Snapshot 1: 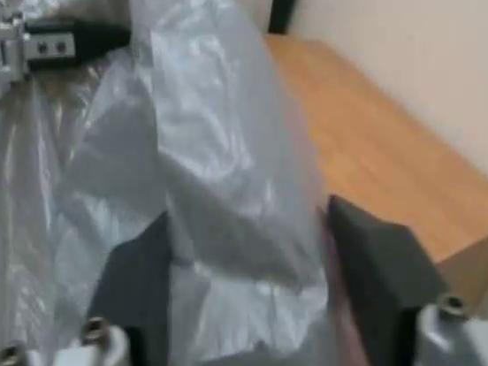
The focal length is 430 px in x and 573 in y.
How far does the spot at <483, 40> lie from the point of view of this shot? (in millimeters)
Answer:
620 mm
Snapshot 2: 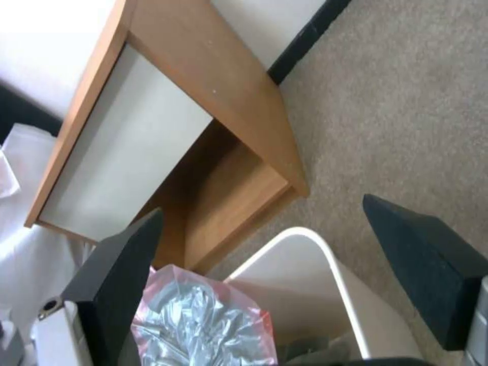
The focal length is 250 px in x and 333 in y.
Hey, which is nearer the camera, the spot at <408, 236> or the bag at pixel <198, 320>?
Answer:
The spot at <408, 236>
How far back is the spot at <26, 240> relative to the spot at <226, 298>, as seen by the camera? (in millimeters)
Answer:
235 mm
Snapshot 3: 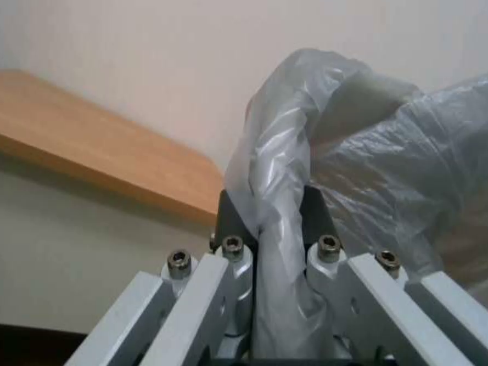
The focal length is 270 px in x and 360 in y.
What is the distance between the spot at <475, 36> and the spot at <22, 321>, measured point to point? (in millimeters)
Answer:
1254 mm
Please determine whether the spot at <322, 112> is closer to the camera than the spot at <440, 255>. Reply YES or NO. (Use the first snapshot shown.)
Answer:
NO
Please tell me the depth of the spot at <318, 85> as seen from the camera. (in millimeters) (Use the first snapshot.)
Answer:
627 mm
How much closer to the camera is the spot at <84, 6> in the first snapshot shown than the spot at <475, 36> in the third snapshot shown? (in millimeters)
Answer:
617 mm
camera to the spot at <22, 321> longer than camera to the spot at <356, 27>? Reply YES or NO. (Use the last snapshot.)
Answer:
NO
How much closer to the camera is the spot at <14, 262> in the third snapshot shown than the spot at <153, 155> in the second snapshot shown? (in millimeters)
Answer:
157 mm
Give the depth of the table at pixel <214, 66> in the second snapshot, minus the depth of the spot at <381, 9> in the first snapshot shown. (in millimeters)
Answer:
-266 mm
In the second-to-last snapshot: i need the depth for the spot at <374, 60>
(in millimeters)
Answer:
570 mm
